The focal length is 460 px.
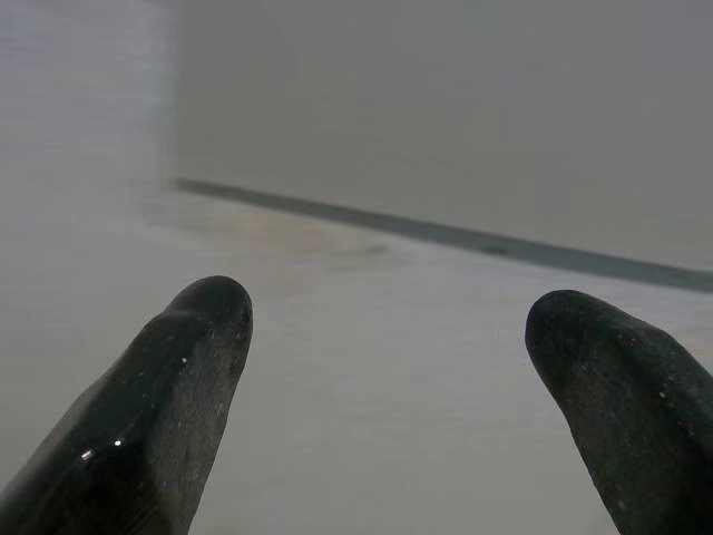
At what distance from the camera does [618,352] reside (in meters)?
0.07

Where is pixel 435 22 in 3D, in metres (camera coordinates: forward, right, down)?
(0.183, 0.029, -0.101)

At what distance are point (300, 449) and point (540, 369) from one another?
10.06 inches

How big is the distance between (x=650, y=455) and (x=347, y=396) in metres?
0.24

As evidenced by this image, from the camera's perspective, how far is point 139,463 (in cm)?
5.5

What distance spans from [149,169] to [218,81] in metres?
0.06

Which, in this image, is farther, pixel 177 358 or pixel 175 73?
pixel 175 73

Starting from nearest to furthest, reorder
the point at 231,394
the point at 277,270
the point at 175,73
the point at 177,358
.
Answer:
the point at 177,358, the point at 231,394, the point at 175,73, the point at 277,270

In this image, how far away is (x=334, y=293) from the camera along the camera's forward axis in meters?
0.25

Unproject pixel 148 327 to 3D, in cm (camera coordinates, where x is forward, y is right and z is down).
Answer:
(7.3, -3.4, 0.9)

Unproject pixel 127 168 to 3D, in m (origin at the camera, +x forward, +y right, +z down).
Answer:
(0.226, -0.118, -0.051)

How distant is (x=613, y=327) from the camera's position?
77 millimetres

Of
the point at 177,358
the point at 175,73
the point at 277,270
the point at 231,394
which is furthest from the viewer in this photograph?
the point at 277,270

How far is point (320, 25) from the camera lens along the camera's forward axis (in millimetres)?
187

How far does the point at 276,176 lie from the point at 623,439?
18.6 centimetres

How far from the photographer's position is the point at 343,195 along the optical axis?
0.733ft

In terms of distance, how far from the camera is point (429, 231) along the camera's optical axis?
0.23 metres

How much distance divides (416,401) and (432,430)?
0.03 meters

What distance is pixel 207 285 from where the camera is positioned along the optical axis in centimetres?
9.4

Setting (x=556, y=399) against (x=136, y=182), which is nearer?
(x=556, y=399)

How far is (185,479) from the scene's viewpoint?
6.7 centimetres

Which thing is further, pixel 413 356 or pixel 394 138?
pixel 413 356

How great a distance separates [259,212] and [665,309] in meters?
0.22
